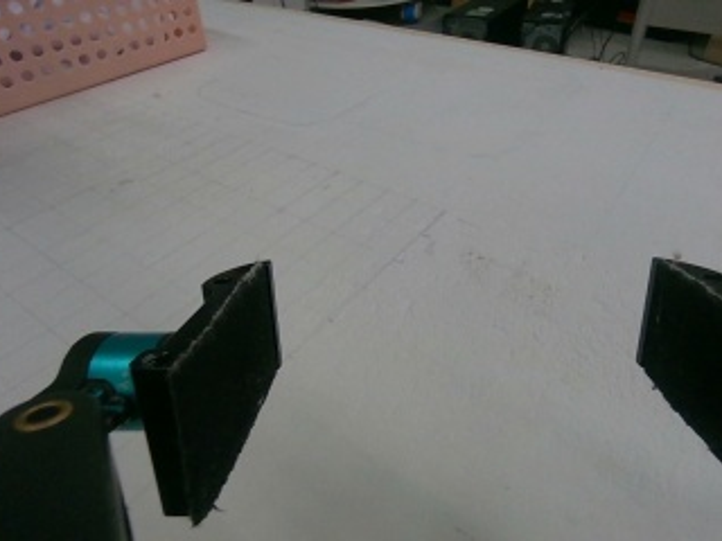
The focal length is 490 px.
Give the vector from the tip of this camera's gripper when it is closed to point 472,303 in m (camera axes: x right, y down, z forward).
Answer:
(0.029, 0.008, 0.100)

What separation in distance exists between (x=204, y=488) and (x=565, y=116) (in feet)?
1.14

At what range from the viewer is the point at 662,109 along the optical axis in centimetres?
34.0

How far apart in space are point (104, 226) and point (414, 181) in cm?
17.4

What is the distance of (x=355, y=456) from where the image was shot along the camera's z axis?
0.16 meters

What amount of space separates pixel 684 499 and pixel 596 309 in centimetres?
8.1

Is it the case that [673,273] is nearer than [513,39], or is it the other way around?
[673,273]

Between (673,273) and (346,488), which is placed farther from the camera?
(346,488)

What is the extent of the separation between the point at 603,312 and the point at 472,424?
0.264 ft

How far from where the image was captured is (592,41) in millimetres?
2067

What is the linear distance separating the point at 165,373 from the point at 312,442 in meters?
0.11

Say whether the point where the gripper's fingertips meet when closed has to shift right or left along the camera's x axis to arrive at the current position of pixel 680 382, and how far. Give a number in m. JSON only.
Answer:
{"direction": "right", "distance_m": 0.039}

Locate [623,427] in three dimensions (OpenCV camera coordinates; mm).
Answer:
(90, 54, 160)

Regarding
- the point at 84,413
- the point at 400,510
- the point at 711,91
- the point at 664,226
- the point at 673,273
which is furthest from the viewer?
the point at 711,91

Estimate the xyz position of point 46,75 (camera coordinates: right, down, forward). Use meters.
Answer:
(-0.253, -0.158, 0.420)

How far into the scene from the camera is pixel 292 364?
0.20m

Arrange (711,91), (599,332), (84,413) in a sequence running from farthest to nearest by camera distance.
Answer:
(711,91), (599,332), (84,413)

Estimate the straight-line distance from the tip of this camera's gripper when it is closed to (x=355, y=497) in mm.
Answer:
80

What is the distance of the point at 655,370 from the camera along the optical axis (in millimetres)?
92

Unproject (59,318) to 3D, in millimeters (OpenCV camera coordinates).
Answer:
(-132, 21, 229)

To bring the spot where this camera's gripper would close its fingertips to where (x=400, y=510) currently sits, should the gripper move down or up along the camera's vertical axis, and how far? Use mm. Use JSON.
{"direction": "down", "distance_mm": 67}

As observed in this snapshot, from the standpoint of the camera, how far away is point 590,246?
0.23 meters

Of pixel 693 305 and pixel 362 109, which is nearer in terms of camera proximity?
pixel 693 305

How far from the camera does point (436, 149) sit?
0.32 metres

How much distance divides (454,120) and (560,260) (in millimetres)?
164

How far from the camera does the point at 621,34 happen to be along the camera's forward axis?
82.14 inches

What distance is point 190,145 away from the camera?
1.146 feet
